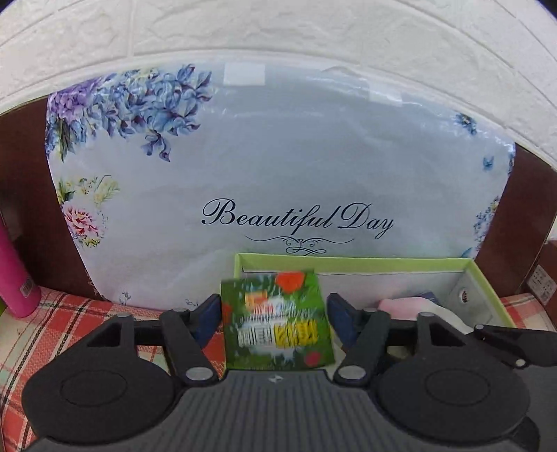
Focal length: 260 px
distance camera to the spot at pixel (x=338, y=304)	127 millimetres.
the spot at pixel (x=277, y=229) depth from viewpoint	223 millimetres.
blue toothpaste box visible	No.
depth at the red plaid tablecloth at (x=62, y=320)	229 millimetres.
